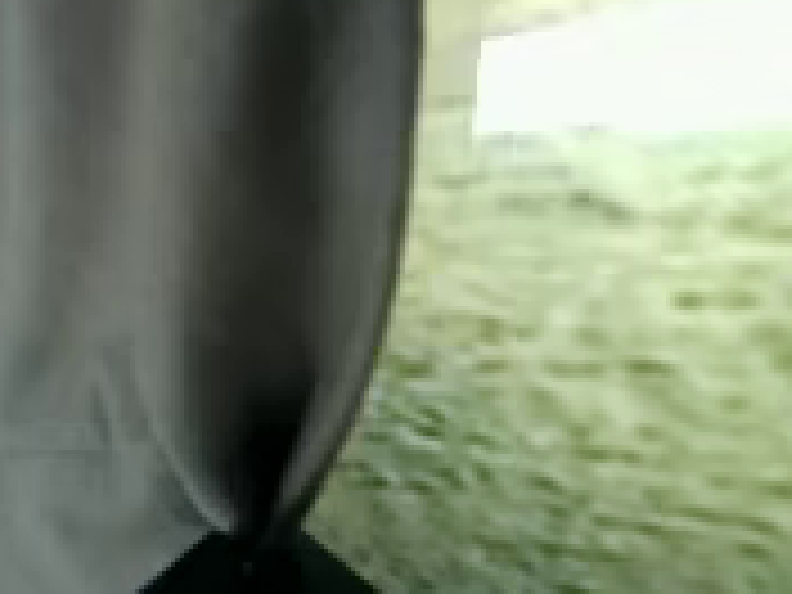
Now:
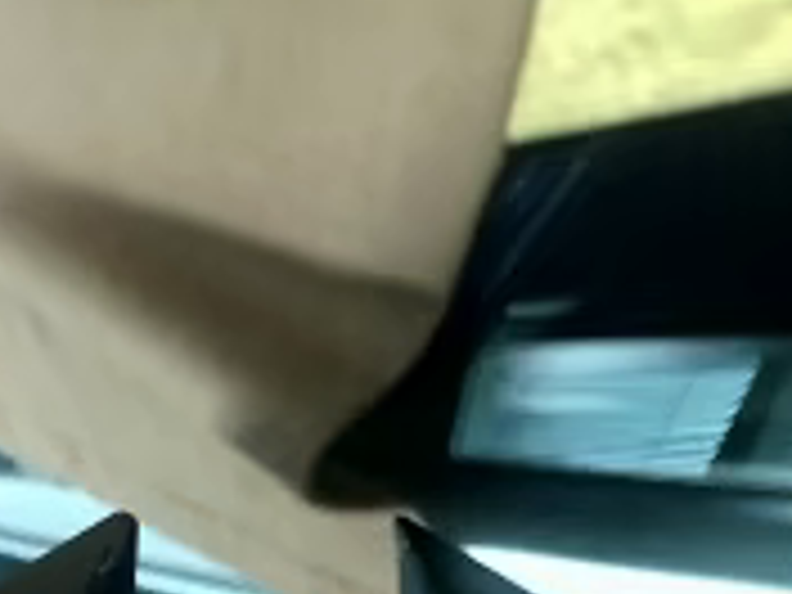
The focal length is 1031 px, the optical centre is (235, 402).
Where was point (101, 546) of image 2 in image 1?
on the gripper
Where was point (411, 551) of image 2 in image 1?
on the gripper
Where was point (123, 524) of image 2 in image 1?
on the gripper
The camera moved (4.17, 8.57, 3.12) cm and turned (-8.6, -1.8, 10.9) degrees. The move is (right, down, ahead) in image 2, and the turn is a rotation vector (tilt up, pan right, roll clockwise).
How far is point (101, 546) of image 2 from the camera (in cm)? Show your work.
In image 1: it moves with the camera, so can't triangulate
Depth ≈ 14.8 cm
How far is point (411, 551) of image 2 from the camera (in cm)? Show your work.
In image 1: it moves with the camera, so can't triangulate
Depth ≈ 15.0 cm
